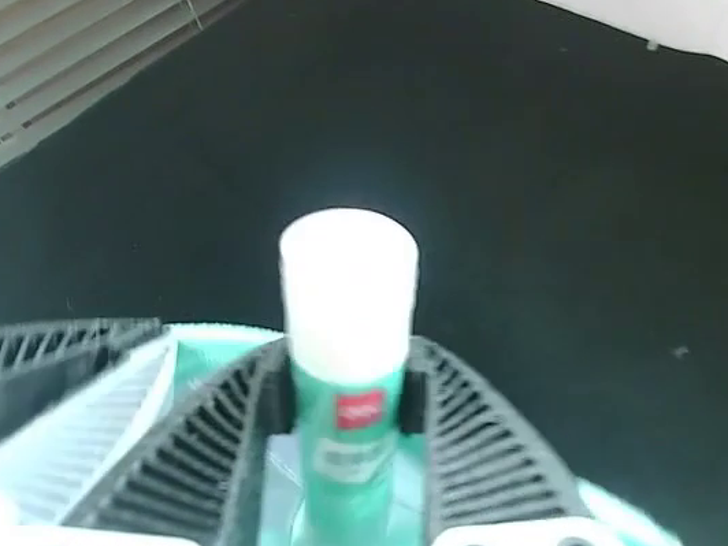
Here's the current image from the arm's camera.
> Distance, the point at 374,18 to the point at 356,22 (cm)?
1.7 cm
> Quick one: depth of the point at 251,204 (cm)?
46.8 cm
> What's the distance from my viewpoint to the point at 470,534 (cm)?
7.7 cm
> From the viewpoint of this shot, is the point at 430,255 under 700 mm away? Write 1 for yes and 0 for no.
1
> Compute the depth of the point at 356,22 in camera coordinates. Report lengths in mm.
571 mm
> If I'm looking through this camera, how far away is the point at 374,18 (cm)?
56.8 cm
